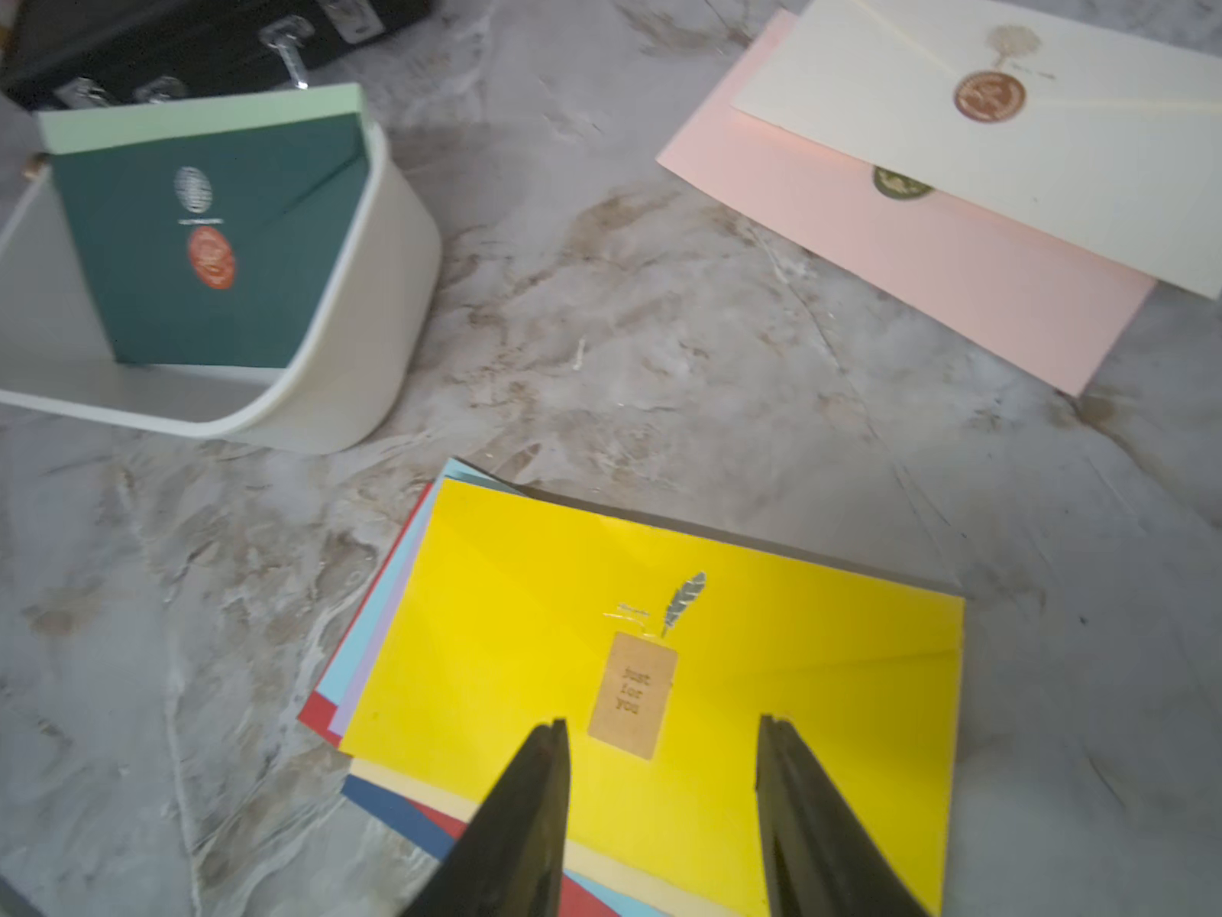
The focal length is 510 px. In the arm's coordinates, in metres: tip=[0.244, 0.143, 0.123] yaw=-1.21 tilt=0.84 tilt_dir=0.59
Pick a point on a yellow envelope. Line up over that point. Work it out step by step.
Yellow envelope: pixel (734, 635)
Going straight down, the gripper lands at: (732, 703)
Gap right in the picture: about 0.001 m
Gap up in the picture: about 0.022 m
Picture right, in the arm's axes = (cos(yaw), sin(yaw)) = (cos(-1.21), sin(-1.21)) = (0.353, -0.936)
Picture up, in the arm's axes = (-sin(yaw), cos(yaw)) = (0.936, 0.353)
Move = gap right * picture right + gap up * picture up = 0.001 * (0.353, -0.936) + 0.022 * (0.936, 0.353) = (0.021, 0.007) m
Goal = tip + move = (0.244, 0.143) + (0.021, 0.007) = (0.265, 0.150) m
Distance to move = sqrt(0.021^2 + 0.007^2) = 0.022 m
Lined up before moving (within 0.02 m)? 0.022 >= 0.02, so no
